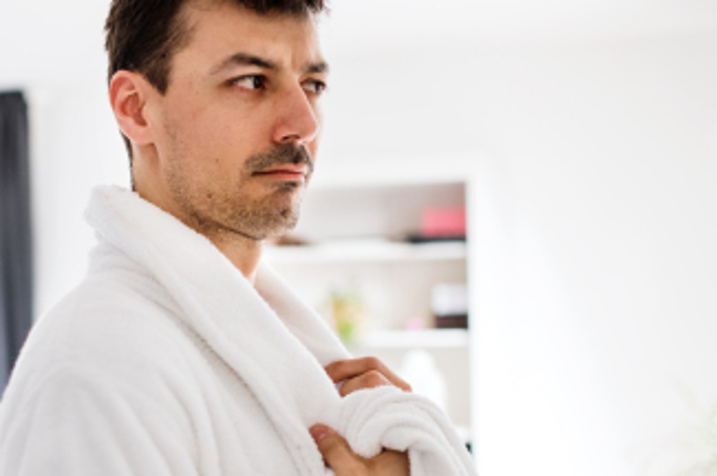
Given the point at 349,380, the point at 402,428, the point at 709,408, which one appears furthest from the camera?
the point at 709,408

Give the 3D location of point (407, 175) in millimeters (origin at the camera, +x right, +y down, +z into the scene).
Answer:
(202, -261, 4053)

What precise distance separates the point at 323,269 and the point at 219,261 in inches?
135

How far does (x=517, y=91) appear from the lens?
423 cm

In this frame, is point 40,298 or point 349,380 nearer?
point 349,380

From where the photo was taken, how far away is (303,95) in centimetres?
106

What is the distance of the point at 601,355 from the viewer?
4.04 metres

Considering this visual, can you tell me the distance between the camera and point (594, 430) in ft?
13.2

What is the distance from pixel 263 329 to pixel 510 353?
10.7ft

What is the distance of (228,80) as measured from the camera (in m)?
1.04

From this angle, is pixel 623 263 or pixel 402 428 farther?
pixel 623 263

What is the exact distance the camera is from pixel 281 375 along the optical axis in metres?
0.99

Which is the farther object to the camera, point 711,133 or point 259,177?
point 711,133

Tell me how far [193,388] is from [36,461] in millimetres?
168

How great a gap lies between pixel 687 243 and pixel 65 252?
9.87 ft

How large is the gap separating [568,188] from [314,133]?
126 inches

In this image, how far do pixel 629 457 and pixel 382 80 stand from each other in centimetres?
199

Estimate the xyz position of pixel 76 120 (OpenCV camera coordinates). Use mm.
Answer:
(-1448, -603, 4868)

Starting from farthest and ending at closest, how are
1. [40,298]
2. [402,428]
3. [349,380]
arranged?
1. [40,298]
2. [349,380]
3. [402,428]

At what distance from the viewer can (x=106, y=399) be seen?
802 millimetres

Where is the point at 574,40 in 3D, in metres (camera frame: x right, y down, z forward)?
(0.91, -0.82, 4.13)

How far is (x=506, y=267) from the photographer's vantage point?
4.18 m

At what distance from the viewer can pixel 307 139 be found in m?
1.08
